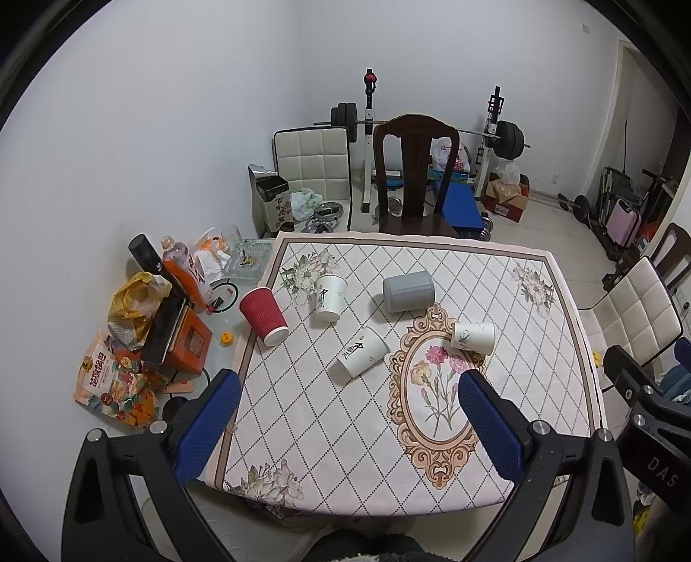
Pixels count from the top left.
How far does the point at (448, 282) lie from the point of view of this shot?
I'd estimate 63.5cm.

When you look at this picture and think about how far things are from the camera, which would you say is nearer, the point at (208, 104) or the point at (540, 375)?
The point at (540, 375).

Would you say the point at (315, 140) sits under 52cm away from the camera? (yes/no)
No

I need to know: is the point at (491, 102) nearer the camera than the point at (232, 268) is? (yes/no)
No

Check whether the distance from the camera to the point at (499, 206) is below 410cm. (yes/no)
Yes

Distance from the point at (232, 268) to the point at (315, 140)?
My estimate is 87.8cm.

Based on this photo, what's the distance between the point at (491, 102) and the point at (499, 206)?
Roughly 89.6cm.

